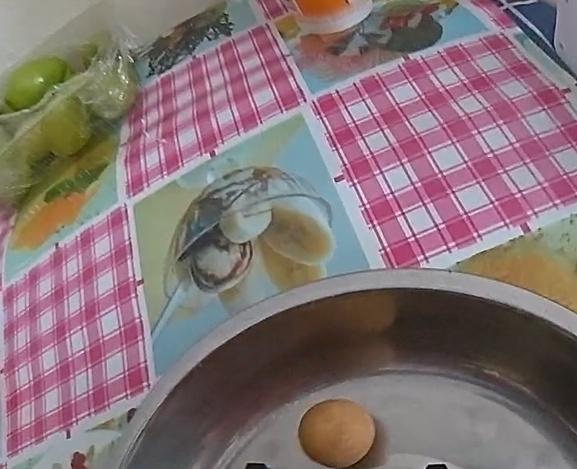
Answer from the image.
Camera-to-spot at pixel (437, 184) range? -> 216 mm
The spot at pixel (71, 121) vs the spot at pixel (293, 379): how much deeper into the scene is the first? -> 142 mm
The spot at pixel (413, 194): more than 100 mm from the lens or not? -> Yes
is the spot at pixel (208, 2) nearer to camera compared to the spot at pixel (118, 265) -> No
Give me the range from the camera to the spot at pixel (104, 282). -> 269 mm
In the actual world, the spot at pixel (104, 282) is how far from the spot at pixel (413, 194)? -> 176 mm
